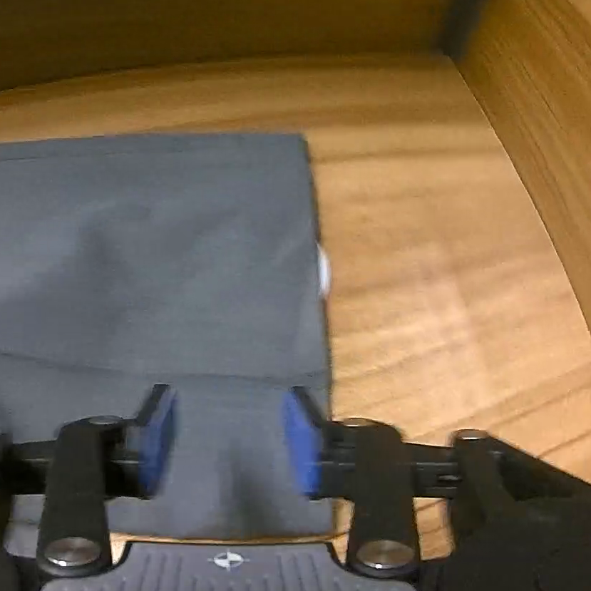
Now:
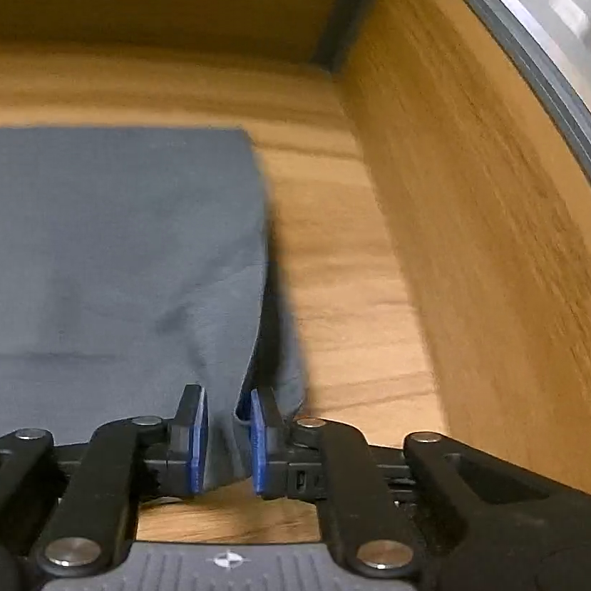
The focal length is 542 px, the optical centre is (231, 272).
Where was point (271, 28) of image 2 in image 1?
[395, 25]
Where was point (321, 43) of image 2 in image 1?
[443, 34]
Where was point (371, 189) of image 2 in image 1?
[517, 183]
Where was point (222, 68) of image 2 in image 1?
[351, 71]
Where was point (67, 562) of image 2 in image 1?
on the gripper
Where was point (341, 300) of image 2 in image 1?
[514, 304]
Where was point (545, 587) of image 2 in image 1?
on the gripper
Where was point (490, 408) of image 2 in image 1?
out of view
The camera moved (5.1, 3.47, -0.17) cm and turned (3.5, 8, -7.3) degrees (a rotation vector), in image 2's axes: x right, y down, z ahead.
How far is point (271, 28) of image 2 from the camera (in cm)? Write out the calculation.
In image 1: (395, 25)
Lens distortion: too large to triangulate
Estimated depth ≈ 33.0 cm
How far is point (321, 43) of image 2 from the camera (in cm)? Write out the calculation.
In image 1: (443, 34)
Lens distortion: too large to triangulate
Estimated depth ≈ 34.2 cm
